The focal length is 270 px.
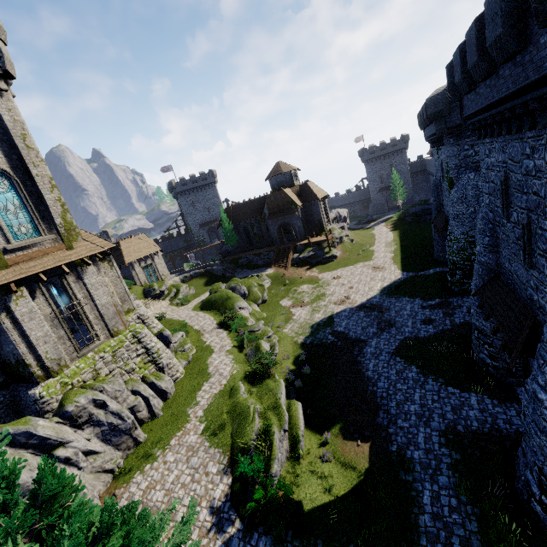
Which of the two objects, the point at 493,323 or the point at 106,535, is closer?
the point at 106,535

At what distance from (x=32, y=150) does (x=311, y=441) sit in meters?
23.3

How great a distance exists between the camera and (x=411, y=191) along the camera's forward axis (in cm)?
6962

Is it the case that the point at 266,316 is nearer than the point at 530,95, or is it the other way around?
the point at 530,95

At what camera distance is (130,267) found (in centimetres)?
4034

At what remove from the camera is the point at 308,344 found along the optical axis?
24344 millimetres

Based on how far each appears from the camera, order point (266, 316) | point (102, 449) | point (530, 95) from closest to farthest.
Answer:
point (530, 95) → point (102, 449) → point (266, 316)

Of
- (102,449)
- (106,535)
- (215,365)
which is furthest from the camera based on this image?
(215,365)

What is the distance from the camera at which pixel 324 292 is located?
33.8 m

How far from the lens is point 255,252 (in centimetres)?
4962

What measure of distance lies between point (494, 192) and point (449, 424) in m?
11.8

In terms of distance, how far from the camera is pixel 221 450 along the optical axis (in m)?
13.9

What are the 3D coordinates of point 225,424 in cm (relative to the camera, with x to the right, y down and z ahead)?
(-272, 851, 1542)

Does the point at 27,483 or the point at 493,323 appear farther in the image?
the point at 493,323

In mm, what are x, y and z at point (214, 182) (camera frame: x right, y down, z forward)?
(-14877, -22798, 68500)

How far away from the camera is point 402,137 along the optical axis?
215ft

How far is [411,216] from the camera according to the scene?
55.5m

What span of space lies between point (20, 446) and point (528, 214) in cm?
2339

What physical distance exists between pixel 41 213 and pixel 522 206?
23.6 metres

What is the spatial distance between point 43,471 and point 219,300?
26.2m

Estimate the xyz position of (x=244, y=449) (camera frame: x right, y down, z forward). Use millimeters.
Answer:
(-1394, 8549, 13312)

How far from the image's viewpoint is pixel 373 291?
3044 centimetres

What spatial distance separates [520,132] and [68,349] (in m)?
23.6
